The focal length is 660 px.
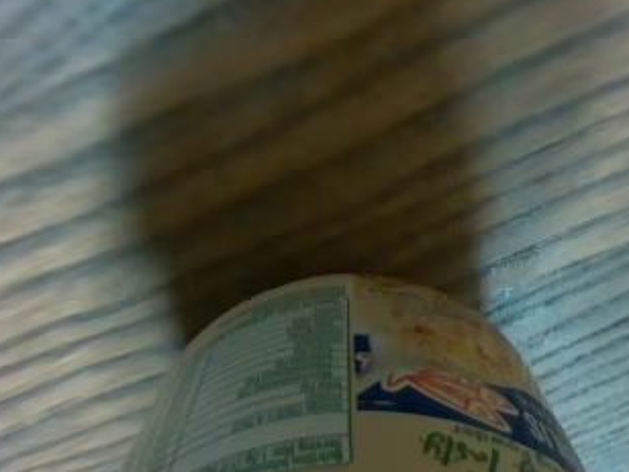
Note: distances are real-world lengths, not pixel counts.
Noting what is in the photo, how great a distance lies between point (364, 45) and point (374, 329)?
0.043m

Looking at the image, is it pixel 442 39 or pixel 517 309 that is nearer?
pixel 442 39

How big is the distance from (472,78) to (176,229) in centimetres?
5.6

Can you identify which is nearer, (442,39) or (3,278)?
(442,39)

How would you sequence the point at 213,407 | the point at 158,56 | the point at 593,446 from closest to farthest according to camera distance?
the point at 213,407 → the point at 158,56 → the point at 593,446

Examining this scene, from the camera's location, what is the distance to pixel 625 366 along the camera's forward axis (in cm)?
12.8

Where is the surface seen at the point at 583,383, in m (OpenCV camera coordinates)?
(0.055, 0.030, 0.131)

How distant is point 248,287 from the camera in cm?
12.2

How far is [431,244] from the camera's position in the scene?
117mm

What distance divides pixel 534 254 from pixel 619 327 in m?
0.026

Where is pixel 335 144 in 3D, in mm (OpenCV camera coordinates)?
(4, -15, 109)

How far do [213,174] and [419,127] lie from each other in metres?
0.035

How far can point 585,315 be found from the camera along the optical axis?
0.404 feet

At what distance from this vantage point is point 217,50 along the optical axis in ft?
0.338

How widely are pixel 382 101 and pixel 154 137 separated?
0.037 metres

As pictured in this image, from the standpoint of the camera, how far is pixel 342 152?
0.110 m

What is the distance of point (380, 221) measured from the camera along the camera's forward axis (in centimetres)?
11.5

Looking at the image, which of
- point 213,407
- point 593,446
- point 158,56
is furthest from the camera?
point 593,446

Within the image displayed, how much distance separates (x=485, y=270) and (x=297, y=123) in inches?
1.70

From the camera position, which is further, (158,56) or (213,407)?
(158,56)

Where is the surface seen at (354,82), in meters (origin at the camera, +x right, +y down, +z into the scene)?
(0.006, -0.024, 0.104)

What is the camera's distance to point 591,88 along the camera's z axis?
103 mm

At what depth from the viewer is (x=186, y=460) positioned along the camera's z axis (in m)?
0.076
